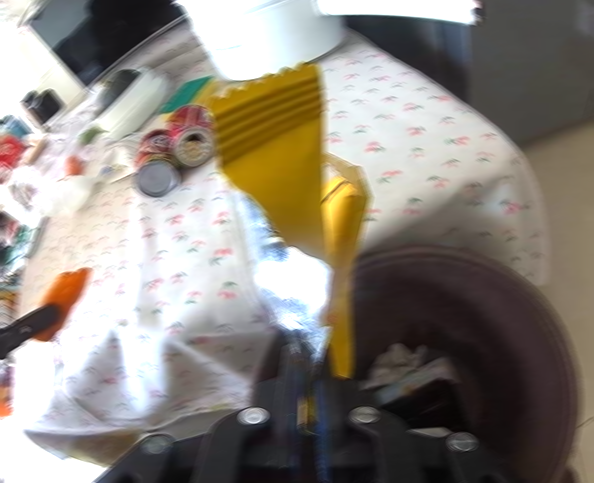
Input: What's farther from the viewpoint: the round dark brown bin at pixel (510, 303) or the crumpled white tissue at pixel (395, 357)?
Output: the crumpled white tissue
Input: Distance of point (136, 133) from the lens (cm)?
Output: 42.8 centimetres
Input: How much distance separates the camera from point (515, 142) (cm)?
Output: 49.8 centimetres
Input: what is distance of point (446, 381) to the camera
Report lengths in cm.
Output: 37.3 centimetres
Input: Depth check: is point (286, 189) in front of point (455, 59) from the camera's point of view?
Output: yes
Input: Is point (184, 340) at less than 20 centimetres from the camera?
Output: no
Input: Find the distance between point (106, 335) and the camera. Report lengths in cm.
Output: 26.7 centimetres
